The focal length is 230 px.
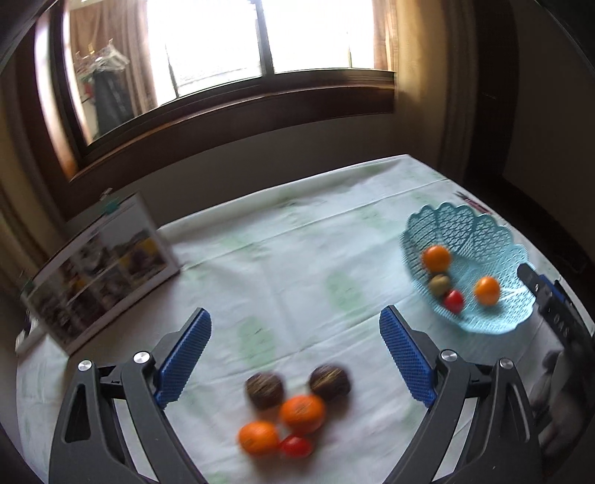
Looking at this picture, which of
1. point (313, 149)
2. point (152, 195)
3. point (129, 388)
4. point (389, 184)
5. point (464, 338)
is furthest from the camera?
point (313, 149)

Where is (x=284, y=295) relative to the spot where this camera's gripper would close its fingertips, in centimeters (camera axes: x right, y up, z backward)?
(-1.3, -2.8, -15.3)

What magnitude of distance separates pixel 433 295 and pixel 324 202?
253 millimetres

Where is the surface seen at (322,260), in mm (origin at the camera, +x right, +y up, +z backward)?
(38, -19, -318)

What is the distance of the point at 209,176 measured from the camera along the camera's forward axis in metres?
0.643

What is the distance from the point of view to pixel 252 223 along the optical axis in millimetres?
392

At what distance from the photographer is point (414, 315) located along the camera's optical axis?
237 mm

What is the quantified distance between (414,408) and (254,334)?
19.7cm

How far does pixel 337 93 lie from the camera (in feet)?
2.067

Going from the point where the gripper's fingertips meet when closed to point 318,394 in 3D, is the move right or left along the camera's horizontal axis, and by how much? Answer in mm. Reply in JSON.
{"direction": "right", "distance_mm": 22}

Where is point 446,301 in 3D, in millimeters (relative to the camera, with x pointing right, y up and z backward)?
(177, -64, -220)

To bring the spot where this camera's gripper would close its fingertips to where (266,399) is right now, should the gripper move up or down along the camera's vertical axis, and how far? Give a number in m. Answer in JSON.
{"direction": "down", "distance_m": 0.108}

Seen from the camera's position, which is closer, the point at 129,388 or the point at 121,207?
the point at 129,388

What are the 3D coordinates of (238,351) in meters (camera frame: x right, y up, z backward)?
(-0.064, -0.120, -0.235)

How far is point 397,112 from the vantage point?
0.713 metres

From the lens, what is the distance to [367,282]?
0.282 metres

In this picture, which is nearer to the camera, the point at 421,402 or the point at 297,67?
the point at 421,402

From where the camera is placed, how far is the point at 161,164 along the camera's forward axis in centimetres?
56.2

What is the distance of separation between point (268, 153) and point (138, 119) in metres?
0.463

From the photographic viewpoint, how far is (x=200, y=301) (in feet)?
0.949

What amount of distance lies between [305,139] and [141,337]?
27.40 inches

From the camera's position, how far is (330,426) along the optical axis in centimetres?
16.6

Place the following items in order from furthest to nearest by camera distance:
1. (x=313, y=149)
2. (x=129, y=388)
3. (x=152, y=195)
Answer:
(x=313, y=149)
(x=152, y=195)
(x=129, y=388)

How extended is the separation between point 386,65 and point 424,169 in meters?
0.641

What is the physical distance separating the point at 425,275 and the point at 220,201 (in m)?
0.631

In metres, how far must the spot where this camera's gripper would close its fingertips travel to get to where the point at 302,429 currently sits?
0.125
